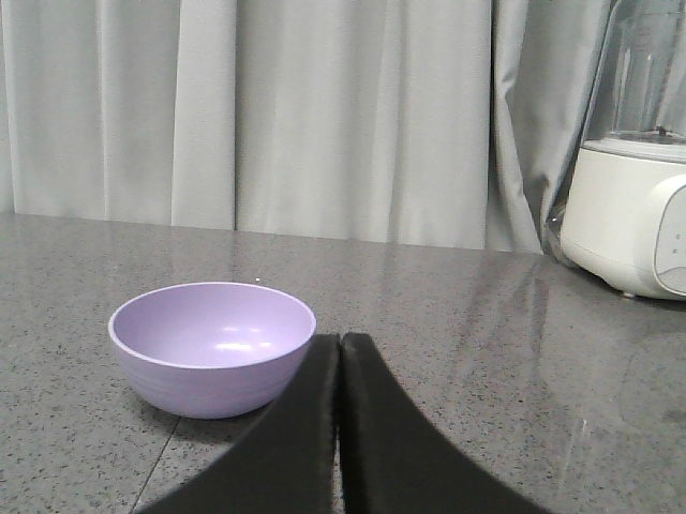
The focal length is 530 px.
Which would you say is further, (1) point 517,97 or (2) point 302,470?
(1) point 517,97

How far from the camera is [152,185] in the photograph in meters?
0.81

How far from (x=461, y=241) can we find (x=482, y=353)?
35.9cm

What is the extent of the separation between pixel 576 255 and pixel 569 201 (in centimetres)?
8.0

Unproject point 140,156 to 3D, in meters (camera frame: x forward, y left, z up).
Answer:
(0.791, 0.297, 0.122)

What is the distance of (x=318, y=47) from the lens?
75.9 cm

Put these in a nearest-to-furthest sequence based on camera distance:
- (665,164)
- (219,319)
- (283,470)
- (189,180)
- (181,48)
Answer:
(283,470) → (219,319) → (665,164) → (181,48) → (189,180)

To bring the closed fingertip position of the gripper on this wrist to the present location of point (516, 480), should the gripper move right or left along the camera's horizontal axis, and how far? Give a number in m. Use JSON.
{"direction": "right", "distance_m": 0.102}

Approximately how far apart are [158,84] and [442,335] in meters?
0.54

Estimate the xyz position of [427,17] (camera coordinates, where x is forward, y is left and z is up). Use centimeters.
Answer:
(74.9, -11.6, 30.9)

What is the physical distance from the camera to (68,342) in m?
0.44

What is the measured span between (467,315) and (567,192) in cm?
34.6

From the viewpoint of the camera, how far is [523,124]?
0.80 m

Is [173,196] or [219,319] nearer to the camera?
[219,319]

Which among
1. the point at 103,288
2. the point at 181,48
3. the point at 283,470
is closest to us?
the point at 283,470

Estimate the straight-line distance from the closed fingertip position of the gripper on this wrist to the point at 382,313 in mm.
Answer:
435

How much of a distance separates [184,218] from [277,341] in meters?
0.46

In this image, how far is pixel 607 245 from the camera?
651 millimetres

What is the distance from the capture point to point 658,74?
68.3 cm

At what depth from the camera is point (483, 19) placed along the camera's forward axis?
731mm

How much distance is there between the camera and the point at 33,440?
0.32m

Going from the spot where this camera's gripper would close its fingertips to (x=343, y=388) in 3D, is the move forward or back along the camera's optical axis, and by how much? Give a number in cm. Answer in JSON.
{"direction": "back", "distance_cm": 2.4}

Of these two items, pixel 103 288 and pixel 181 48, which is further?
pixel 181 48

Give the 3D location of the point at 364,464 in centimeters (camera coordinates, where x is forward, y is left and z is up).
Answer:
(7.1, -0.3, -2.9)

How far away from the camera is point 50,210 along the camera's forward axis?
2.665 ft

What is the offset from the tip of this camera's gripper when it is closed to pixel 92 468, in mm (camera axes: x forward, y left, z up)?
(183, 140, -98)

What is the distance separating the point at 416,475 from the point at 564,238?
0.74 m
